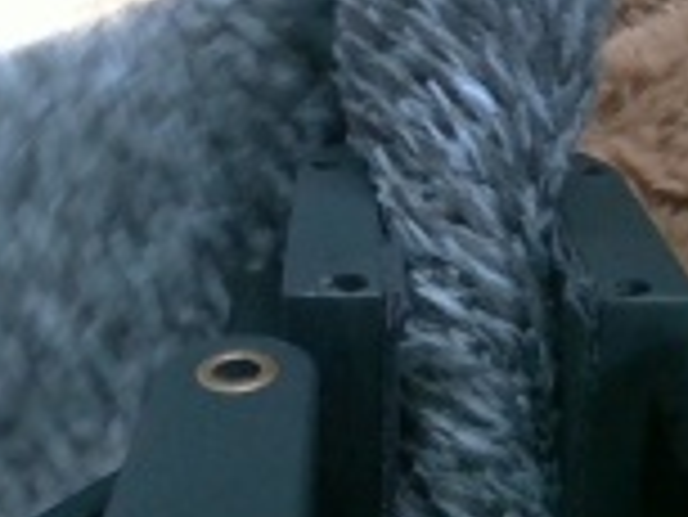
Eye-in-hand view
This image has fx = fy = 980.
how far away is point <411, 87> from the camera in this shot
Use cm. -> 9.7 cm.
How far away from the viewer does point <415, 132> sit (cm)? -> 9.7 cm.
Point <433, 11> — depth (cm)? -> 9.7 cm.
closest to cam between point <137, 137> and point <568, 69>? -> Point <568, 69>.
depth of point <370, 433>
Use cm. -> 8.6 cm.
Depth to point <366, 469>, please. Use cm. -> 8.7 cm.
In three-dimensional space, how far apart are point <433, 11> and point <415, 132> (cm)? -> 1.2 cm.
